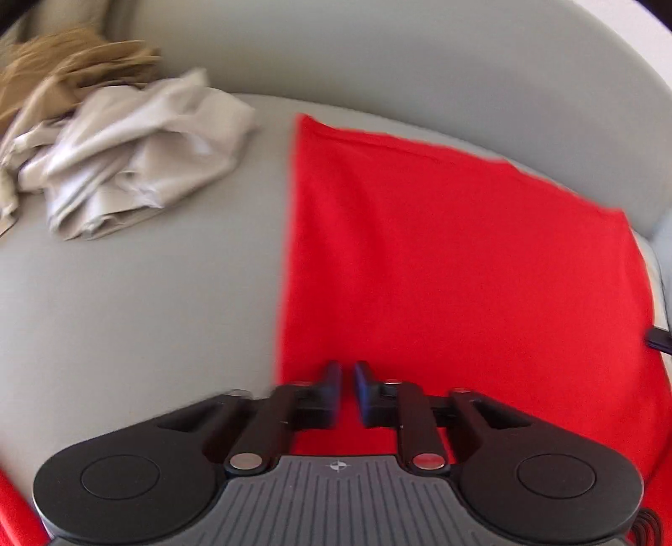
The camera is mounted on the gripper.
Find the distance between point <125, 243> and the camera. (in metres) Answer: Approx. 0.175 m.
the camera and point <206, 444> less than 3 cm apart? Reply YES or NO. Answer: NO.
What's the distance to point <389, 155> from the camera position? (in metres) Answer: Approx. 0.253 m.
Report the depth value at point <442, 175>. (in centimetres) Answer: Approx. 25.2 cm.
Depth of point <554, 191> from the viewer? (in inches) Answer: Approx. 11.3 in.
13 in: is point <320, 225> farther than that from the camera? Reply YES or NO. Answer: NO.
